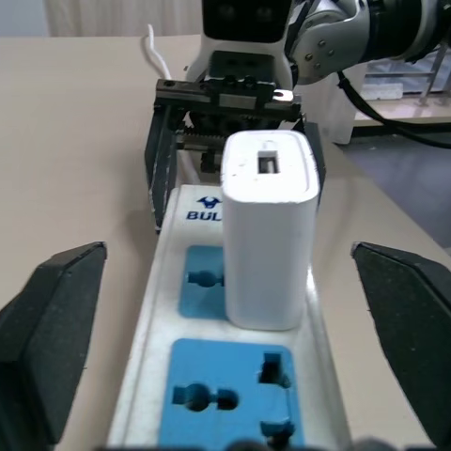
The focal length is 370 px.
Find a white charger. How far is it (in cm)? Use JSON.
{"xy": [271, 180], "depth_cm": 10.0}
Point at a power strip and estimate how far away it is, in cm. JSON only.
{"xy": [183, 398], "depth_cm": 10.2}
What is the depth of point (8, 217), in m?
0.214
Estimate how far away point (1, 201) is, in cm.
22.6
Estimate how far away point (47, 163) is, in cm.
26.5
